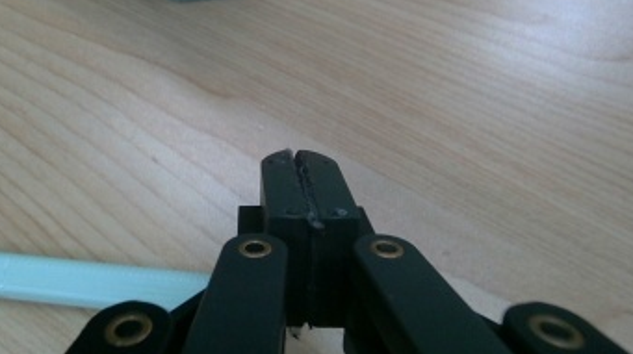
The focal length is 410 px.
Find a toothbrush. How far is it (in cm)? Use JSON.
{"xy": [71, 282], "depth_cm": 11.5}
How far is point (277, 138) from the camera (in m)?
0.137
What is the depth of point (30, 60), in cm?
15.7
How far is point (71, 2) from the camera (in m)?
0.169
